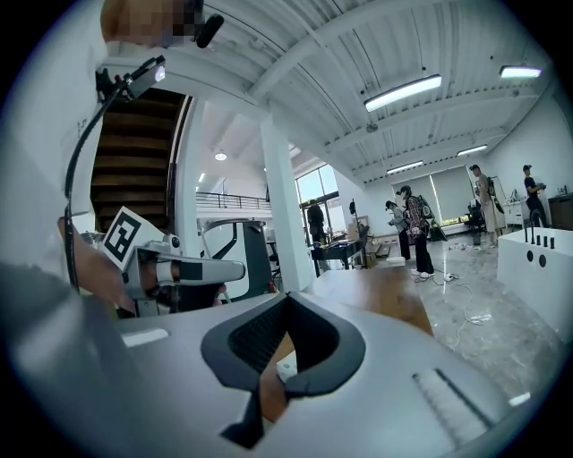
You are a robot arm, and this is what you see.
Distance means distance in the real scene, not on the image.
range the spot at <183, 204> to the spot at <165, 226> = 1.78 m
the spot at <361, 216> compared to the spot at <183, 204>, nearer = the spot at <183, 204>
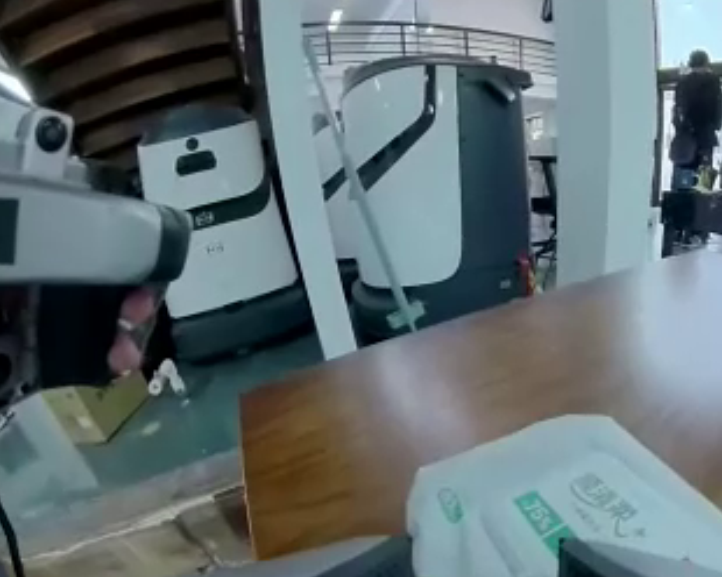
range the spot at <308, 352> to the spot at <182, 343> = 0.56 m
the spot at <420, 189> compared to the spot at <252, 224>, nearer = the spot at <420, 189>
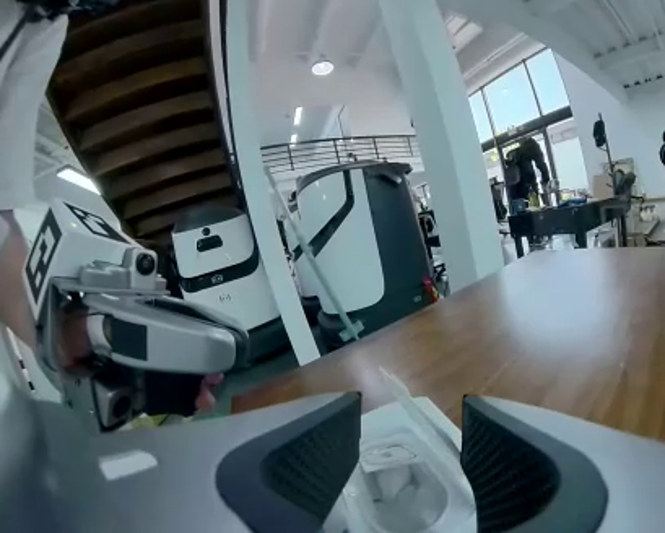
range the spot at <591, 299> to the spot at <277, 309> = 1.72 m
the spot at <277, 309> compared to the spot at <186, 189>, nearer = the spot at <277, 309>
